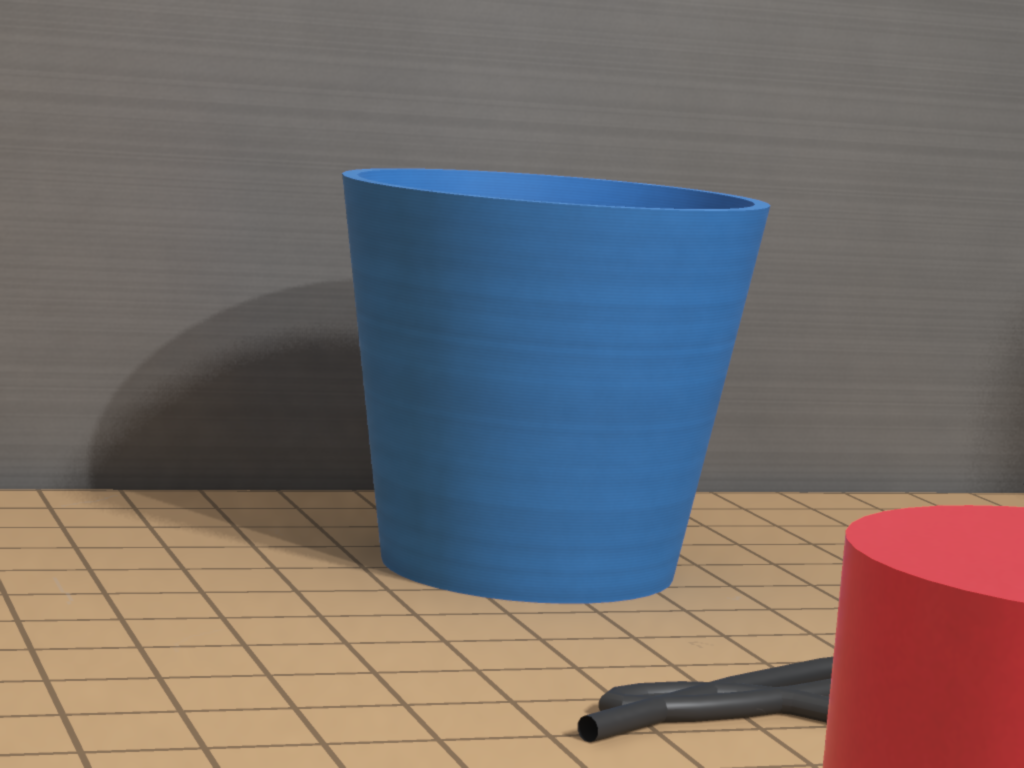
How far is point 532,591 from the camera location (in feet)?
1.451

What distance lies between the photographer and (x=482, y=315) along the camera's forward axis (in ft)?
1.402

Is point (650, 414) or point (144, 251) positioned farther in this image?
point (144, 251)

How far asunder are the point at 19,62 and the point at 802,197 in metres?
0.196

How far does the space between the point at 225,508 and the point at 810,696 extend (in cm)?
17.3

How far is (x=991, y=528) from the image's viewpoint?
0.241 meters

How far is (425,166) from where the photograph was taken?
54.2cm

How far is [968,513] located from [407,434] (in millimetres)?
208

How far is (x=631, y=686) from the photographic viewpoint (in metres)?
0.375

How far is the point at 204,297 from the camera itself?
1.737ft

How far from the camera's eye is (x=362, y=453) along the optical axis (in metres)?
0.548

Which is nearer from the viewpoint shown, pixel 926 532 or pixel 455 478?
pixel 926 532

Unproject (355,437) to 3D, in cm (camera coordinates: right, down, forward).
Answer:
(-3.7, 1.3, 54.7)

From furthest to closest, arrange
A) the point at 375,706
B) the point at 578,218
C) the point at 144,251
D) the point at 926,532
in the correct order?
the point at 144,251 → the point at 578,218 → the point at 375,706 → the point at 926,532

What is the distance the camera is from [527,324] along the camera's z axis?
426 millimetres

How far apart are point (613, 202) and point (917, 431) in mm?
140

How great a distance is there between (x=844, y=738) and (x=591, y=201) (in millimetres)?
283

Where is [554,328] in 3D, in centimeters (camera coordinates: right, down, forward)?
(0.8, -1.0, 42.6)

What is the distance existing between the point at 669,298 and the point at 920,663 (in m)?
0.219

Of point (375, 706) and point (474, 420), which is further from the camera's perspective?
point (474, 420)

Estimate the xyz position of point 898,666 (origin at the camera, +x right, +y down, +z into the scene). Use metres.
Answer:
(0.037, 0.027, 0.218)

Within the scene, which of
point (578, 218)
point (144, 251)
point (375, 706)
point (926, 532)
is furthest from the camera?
point (144, 251)

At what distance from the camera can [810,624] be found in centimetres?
44.2
